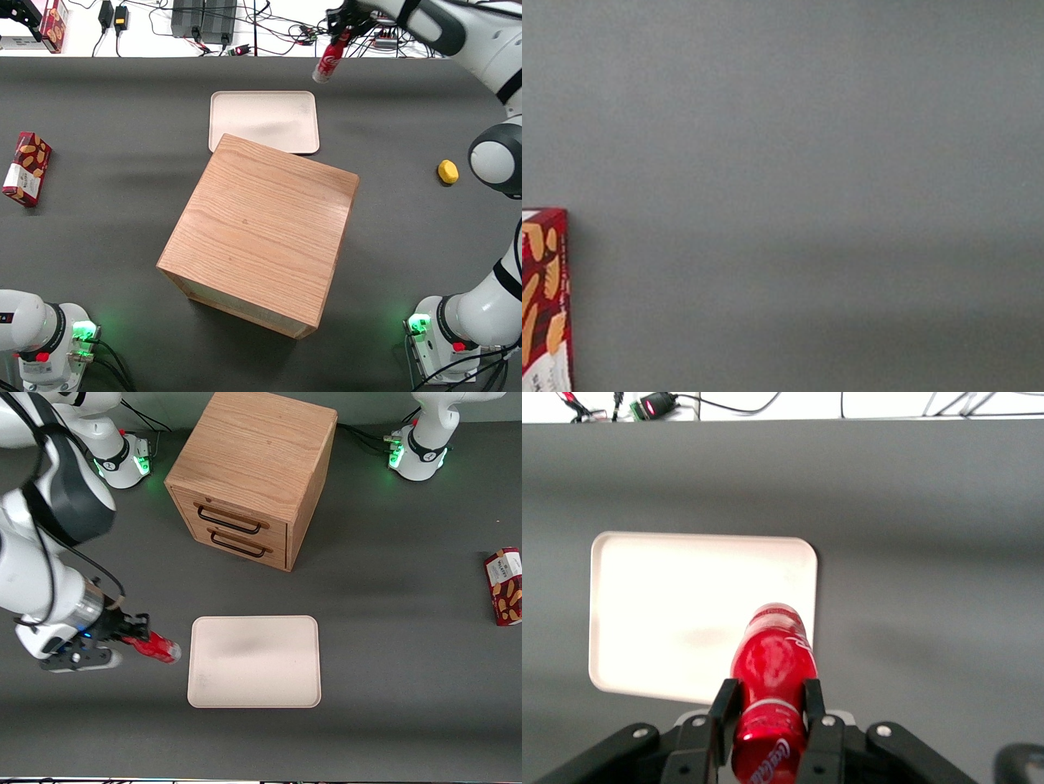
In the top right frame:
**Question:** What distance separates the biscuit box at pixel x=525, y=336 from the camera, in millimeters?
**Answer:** 467 millimeters

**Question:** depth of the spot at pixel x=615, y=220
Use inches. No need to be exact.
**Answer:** 21 inches

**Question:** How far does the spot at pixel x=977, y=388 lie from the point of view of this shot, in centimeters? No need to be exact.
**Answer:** 58 centimeters

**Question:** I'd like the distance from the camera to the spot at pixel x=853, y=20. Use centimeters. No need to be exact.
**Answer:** 54 centimeters

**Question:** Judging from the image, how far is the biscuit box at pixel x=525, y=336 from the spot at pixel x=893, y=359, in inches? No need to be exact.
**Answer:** 12 inches

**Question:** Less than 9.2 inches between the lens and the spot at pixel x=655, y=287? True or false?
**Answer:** false

